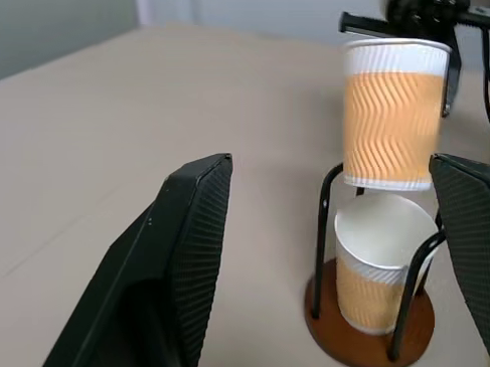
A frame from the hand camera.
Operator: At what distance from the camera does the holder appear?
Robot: 28.4 cm.
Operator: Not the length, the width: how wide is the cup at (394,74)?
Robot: 5.8 cm.
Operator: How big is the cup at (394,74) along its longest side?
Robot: 8.8 cm.
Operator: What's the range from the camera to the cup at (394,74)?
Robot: 22.9 cm.
